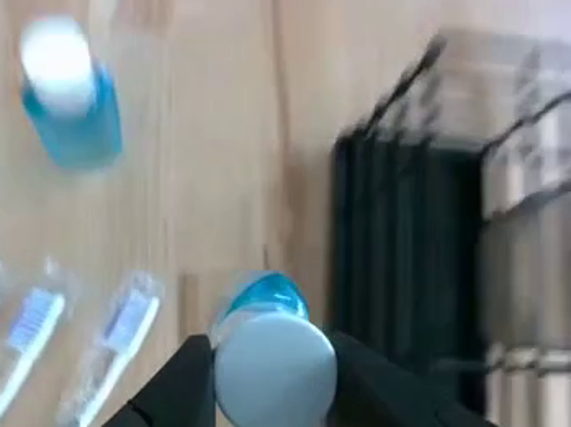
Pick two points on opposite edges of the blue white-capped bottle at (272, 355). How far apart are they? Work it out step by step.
Physical span ~ 2.1 cm
Endpoints: (215, 360), (334, 350)
Span in the image = sqrt((334 - 215)**2 + (360 - 350)**2) = 119 px
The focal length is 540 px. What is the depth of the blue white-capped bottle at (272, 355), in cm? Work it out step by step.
Depth = focal length * physical span / span in the image = 540 * 2.1 / 119 = 9.5 cm
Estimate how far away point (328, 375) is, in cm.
9.4
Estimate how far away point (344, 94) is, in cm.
29.0
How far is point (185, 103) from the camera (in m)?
0.278
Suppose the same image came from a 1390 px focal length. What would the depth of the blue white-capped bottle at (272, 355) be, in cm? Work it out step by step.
Depth = focal length * physical span / span in the image = 1390 * 2.1 / 119 = 24.5 cm
